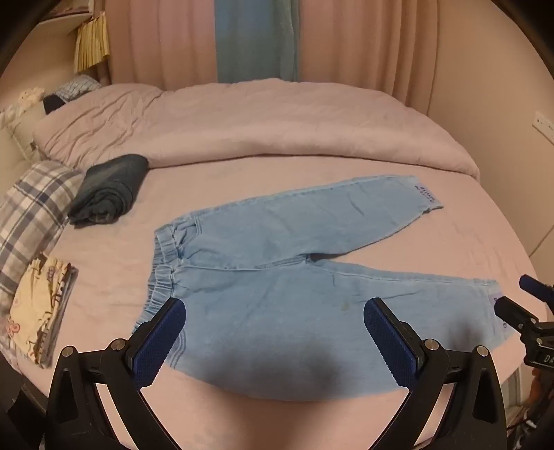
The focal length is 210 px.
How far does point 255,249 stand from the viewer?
1.116 ft

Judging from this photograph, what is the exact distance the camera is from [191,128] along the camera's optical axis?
1.805 feet

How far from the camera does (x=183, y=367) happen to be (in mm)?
216

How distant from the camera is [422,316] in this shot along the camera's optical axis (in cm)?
25.6

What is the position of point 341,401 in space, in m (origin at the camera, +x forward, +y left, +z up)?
(0.193, -0.081, -0.204)

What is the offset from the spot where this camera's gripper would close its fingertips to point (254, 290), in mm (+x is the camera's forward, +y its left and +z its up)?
(160, 30, -43)

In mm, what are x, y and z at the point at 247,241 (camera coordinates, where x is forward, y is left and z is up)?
(356, 48, -9)

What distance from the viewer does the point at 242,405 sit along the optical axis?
0.651 feet

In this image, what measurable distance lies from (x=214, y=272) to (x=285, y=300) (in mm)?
114

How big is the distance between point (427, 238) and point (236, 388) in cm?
43.3

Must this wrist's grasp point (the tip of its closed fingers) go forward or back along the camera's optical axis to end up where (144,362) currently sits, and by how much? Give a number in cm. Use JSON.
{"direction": "back", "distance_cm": 7.0}

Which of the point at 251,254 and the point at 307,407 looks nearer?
the point at 307,407

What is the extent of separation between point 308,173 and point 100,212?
0.521 metres

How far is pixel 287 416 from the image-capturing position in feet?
0.613

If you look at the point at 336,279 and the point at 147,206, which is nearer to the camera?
the point at 336,279

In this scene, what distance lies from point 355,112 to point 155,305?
2.695 ft

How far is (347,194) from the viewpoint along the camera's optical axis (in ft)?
1.469

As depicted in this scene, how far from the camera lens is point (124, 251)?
0.354 meters

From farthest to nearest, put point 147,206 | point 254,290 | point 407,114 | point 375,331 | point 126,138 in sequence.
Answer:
point 407,114, point 126,138, point 147,206, point 254,290, point 375,331

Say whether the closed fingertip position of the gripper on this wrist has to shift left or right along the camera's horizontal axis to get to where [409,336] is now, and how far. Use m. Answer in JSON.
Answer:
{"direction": "right", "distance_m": 0.055}

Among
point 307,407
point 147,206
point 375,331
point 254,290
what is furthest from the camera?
point 147,206

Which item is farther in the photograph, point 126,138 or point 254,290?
point 126,138

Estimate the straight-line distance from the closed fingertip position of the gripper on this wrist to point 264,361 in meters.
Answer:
0.156

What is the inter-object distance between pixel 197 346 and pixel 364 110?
89.9 cm

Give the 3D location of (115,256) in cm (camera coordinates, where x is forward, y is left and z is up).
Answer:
(34.4, 32.7, -4.2)

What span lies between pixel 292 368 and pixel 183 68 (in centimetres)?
149.8

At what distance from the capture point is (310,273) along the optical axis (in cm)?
30.9
